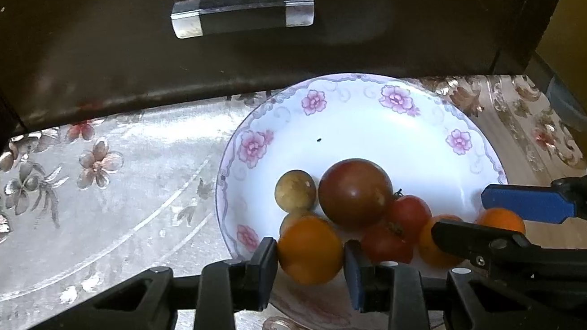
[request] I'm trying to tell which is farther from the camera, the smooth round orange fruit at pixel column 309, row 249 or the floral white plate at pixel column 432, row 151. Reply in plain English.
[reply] Comparing the smooth round orange fruit at pixel column 309, row 249 with the floral white plate at pixel column 432, row 151, the object at greater depth is the floral white plate.
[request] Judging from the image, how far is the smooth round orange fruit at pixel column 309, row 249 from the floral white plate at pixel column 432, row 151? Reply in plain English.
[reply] The real-world distance between the smooth round orange fruit at pixel column 309, row 249 and the floral white plate at pixel column 432, row 151 is approximately 135 millimetres.
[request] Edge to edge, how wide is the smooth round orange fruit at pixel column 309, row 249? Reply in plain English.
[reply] The width of the smooth round orange fruit at pixel column 309, row 249 is 28 millimetres.
